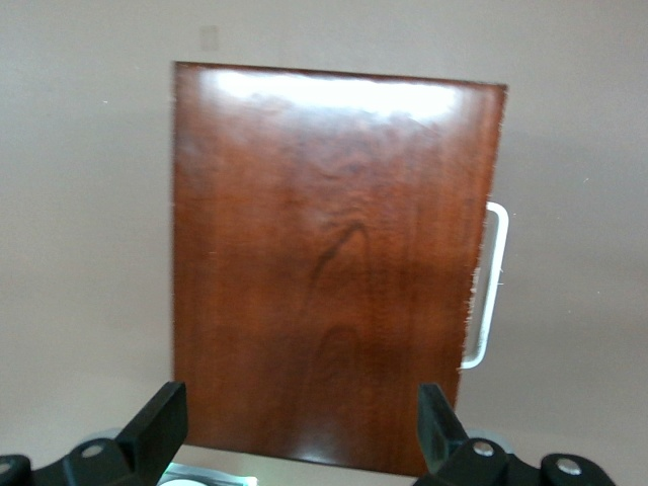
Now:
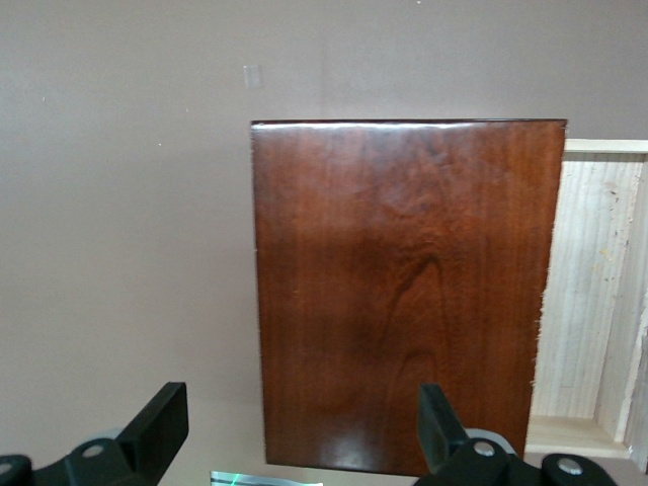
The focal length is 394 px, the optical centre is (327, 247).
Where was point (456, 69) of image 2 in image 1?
[417, 47]
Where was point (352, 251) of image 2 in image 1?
[275, 212]
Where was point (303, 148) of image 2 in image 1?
[228, 95]
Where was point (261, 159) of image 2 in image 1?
[183, 104]
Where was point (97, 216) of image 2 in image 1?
[34, 173]
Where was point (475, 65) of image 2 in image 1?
[437, 44]
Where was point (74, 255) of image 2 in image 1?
[6, 214]
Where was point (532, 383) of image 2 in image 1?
[458, 370]
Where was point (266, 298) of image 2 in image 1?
[181, 258]
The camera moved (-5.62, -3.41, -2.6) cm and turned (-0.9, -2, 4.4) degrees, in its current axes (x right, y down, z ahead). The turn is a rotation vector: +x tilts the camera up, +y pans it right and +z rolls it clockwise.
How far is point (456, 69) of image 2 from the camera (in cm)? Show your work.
Match in image 1: (417, 47)
Lens distortion: small
Without the rotation = (417, 47) rotated by (0.9, 2, -4.4) degrees = (416, 31)
Disparity in x = 416 - 456 = -40 px
Pixels from centre = 416 - 327 = 89 px
Depth = (focal length * move right - pixels from centre * move ahead) / disparity = (394 * (-5.62) - 89 * (-2.6)) / (-40) = (-2214.28 - (-231.4)) / (-40) = -1982.88 / (-40) = 49.6 cm
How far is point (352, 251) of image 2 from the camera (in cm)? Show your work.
Match in image 1: (275, 212)
Lens distortion: small
Without the rotation = (275, 212) rotated by (0.9, 2, -4.4) degrees = (286, 209)
Disparity in x = 286 - 352 = -66 px
Pixels from centre = 286 - 327 = -41 px
Depth = (focal length * move right - pixels from centre * move ahead) / disparity = (394 * (-5.62) - (-41) * (-2.6)) / (-66) = (-2214.28 - 106.6) / (-66) = -2320.88 / (-66) = 35.2 cm
